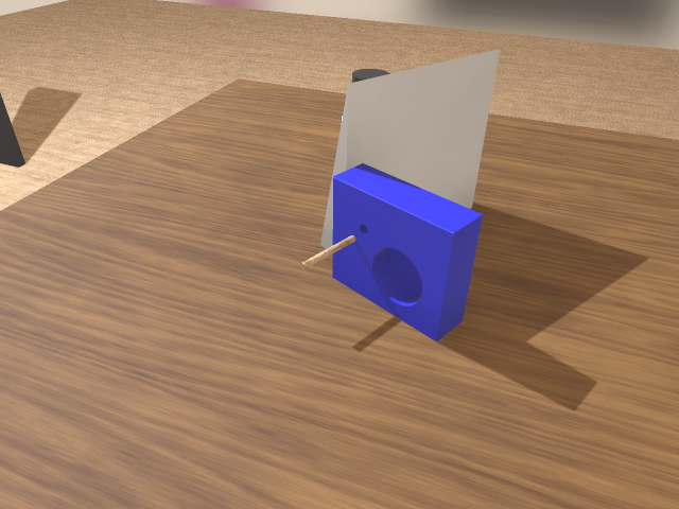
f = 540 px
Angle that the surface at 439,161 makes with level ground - 90 deg
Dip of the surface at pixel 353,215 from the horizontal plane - 90 deg
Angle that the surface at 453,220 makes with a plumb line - 90 deg
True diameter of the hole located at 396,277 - 4.2 centimetres
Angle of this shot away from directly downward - 55 deg
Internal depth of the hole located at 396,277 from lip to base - 1.8 centimetres
